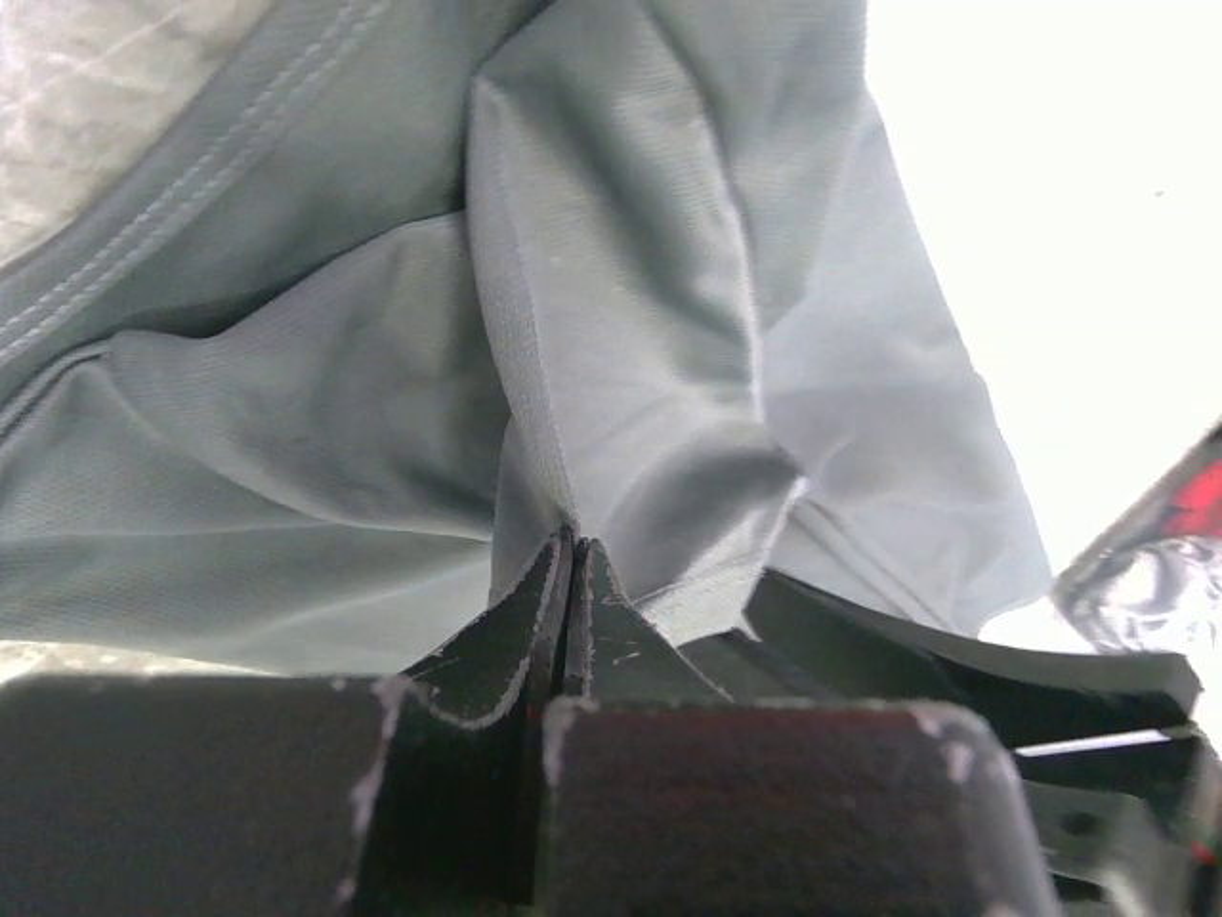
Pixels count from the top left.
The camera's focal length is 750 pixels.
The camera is 15.2 cm above the tabletop.
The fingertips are 6.5 cm off the tabletop.
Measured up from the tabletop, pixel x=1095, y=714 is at 13.1 cm.
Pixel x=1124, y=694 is 13.2 cm above the tabletop.
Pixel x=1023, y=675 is 11.5 cm above the tabletop.
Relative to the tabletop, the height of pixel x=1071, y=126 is 0.0 cm.
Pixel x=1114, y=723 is 13.5 cm above the tabletop.
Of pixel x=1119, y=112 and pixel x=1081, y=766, pixel x=1081, y=766 is higher.
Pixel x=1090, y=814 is 14.7 cm above the tabletop.
